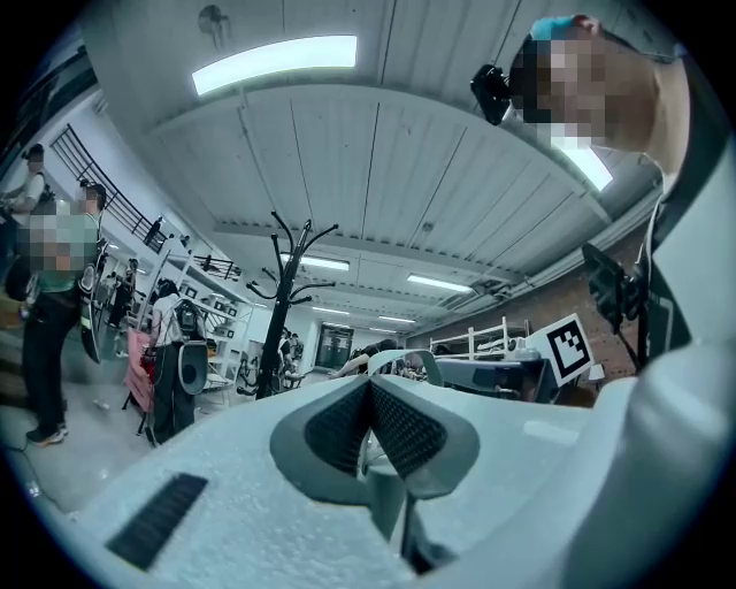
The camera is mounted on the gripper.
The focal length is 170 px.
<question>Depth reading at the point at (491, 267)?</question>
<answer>2.75 metres</answer>
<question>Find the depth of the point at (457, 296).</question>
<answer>3.91 metres</answer>
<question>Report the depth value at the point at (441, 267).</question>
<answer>2.81 metres</answer>
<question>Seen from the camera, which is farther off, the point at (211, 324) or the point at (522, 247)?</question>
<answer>the point at (211, 324)</answer>
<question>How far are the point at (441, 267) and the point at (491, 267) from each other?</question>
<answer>1.00 metres</answer>
